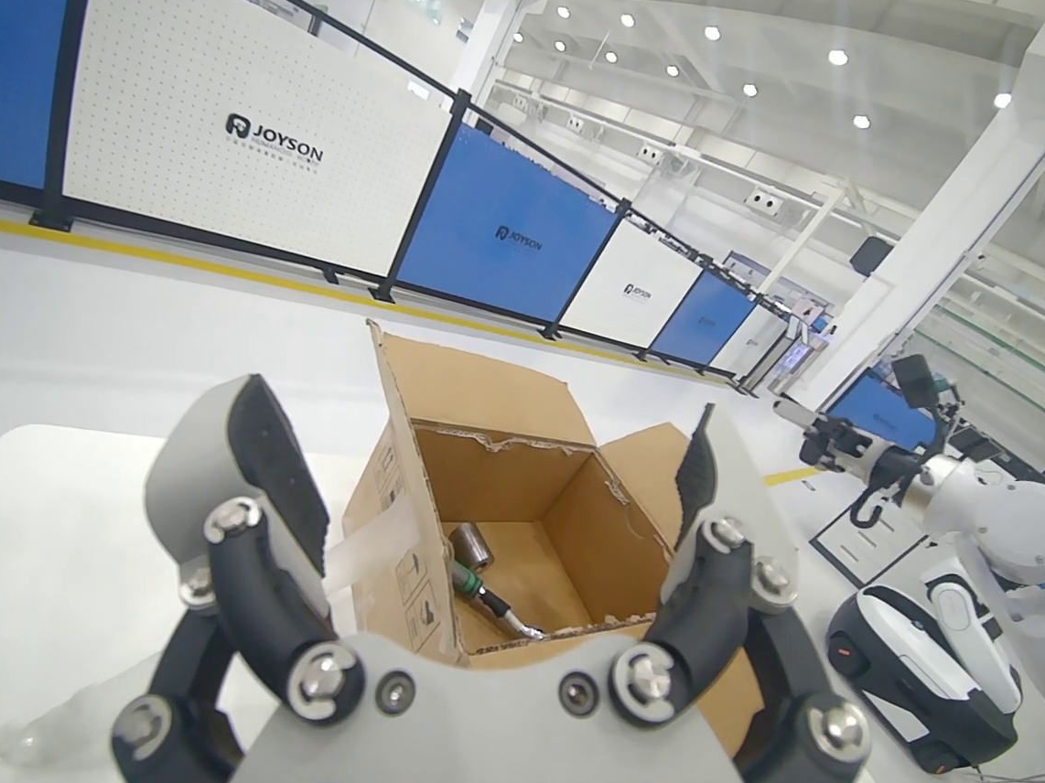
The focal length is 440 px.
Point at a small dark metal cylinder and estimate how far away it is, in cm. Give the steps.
Location: (471, 544)
Endpoints: (456, 524), (481, 570)
Span in pixels = √((481 - 456)² + (570 - 524)²) = 52 px
Physical span ≈ 6.2 cm
Depth = focal length · physical span / span in pixels = 440 · 6.2 / 52 = 52.5 cm
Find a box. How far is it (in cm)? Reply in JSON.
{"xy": [512, 488], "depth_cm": 59.2}
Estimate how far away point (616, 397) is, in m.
3.167
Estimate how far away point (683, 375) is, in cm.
468.4
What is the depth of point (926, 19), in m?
5.012
